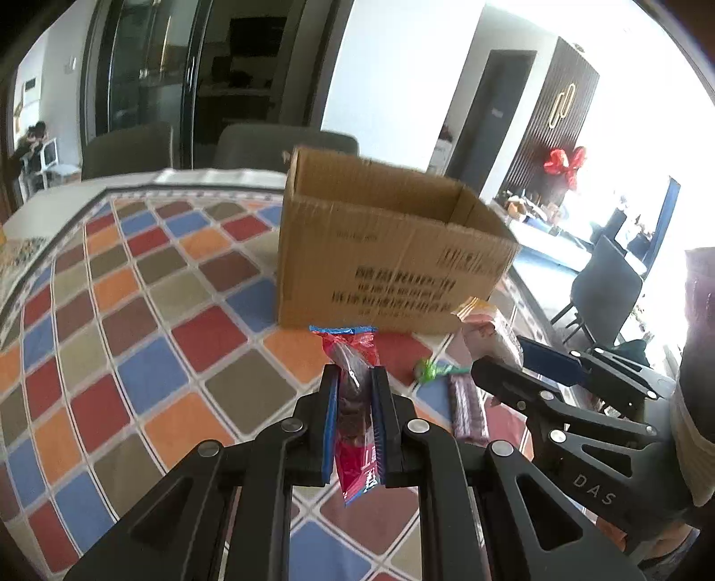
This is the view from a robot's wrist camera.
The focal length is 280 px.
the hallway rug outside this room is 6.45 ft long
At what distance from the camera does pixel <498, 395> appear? 11.7 centimetres
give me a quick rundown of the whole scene A wrist or gripper camera looks over a table with a colorful diamond-patterned cover, an open cardboard box and a few small packets. Black gripper jaws are around a shiny red packet in front, and another black gripper is at the right. Behind the table are dark chairs, a glass door and a bright room.
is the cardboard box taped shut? No, its top is open.
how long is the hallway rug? 6.45 ft
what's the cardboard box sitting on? The table with the diamond-patterned cover.
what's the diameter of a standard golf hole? 4.25 inches, about 108 mm.
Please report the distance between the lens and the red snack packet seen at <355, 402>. 10.7 centimetres
